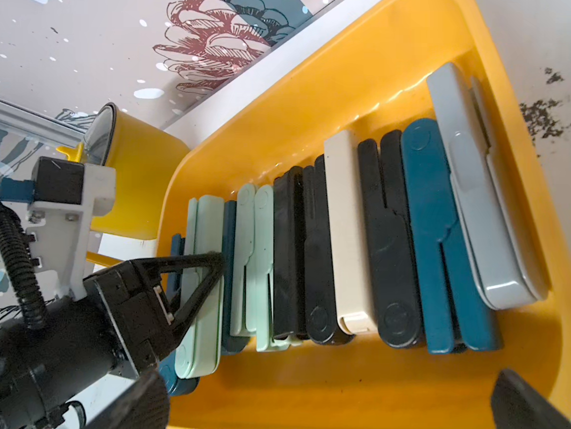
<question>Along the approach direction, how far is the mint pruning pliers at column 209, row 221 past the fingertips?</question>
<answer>approximately 0.219 meters</answer>
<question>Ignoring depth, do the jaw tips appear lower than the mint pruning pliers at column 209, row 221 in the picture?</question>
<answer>yes</answer>
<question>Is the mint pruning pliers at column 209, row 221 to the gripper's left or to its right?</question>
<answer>left</answer>
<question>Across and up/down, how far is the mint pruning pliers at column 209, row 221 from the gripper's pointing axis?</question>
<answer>0.118 meters to the left, 0.079 meters down</answer>
